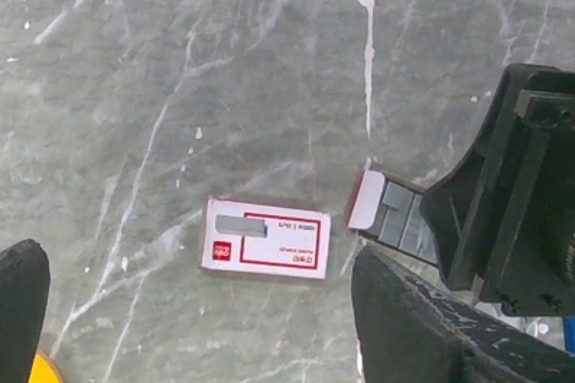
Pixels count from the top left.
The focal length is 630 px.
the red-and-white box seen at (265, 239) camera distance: 33.6 centimeters.
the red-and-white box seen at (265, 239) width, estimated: 3.6 centimeters.
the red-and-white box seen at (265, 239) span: 6.8 centimeters.
